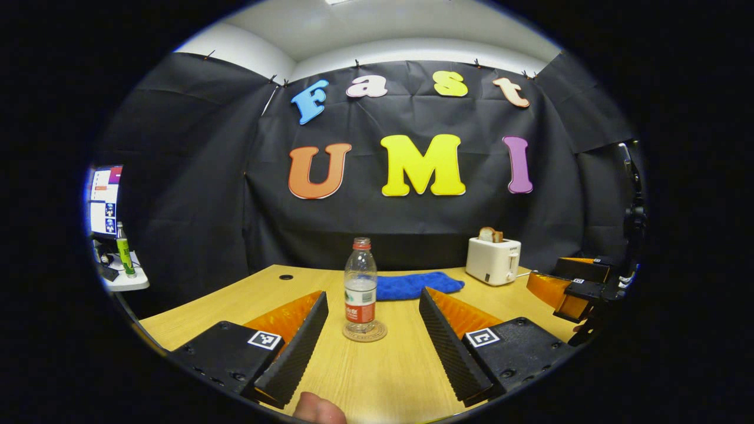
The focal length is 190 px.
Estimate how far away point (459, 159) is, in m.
0.63
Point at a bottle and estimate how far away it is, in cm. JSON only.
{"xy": [360, 280], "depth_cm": 26.0}
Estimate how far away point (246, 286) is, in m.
0.40
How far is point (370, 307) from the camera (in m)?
0.26
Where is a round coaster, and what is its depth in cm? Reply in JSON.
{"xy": [378, 331], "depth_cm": 27.0}
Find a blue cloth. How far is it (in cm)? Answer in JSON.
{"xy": [402, 287], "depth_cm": 44.9}
